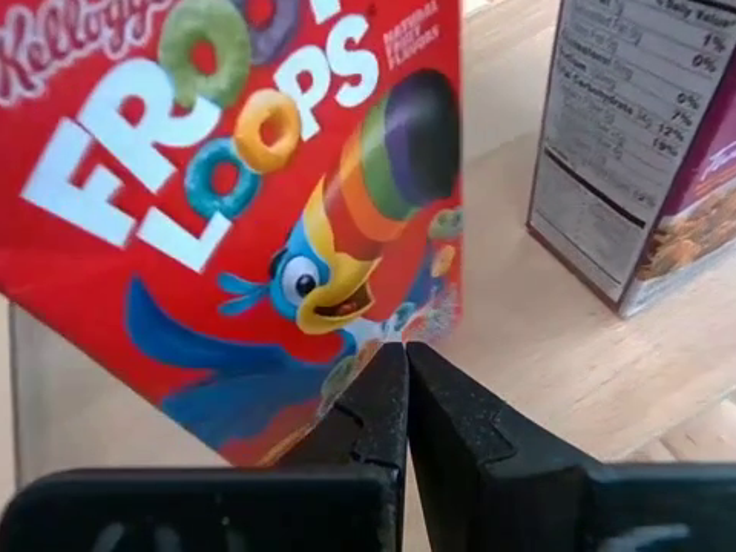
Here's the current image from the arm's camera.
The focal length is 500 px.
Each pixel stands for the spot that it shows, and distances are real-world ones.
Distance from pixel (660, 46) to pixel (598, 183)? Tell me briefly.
roughly 3.4 cm
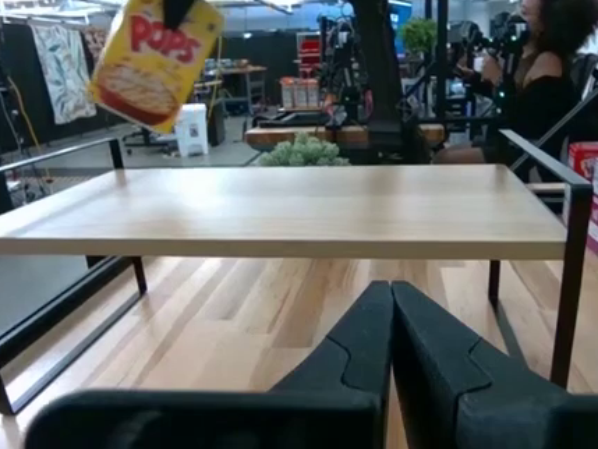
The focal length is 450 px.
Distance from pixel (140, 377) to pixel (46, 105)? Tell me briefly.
roughly 407.7 cm
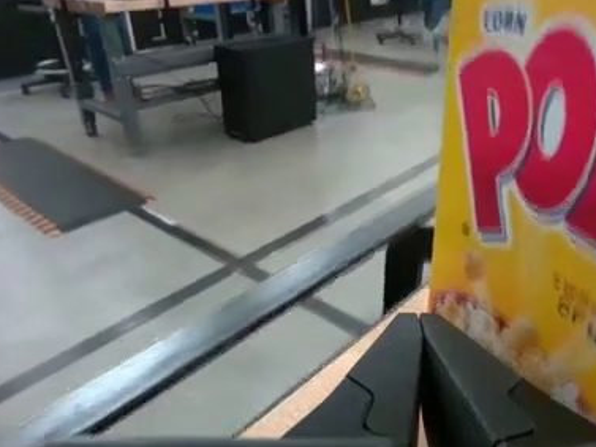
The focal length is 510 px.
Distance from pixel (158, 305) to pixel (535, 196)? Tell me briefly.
roughly 184.3 cm
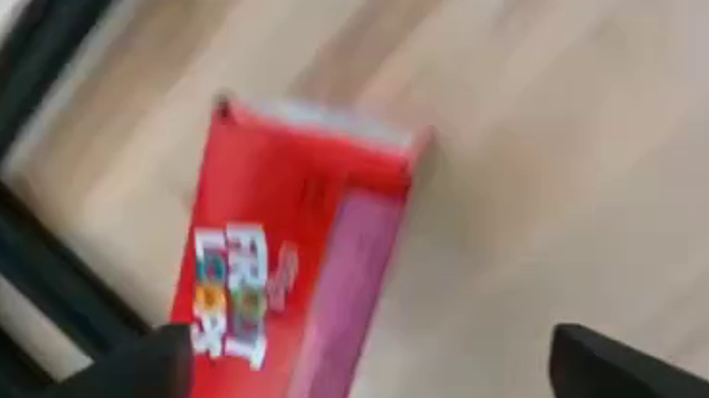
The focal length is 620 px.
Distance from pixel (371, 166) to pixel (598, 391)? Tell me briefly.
roughly 5.7 cm
